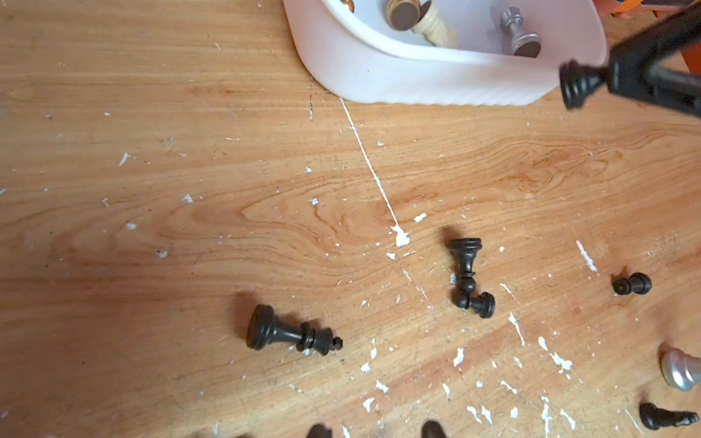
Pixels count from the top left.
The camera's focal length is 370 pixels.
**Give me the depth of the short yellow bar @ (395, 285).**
not in the image

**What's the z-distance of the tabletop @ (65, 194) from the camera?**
about 17.2 centimeters

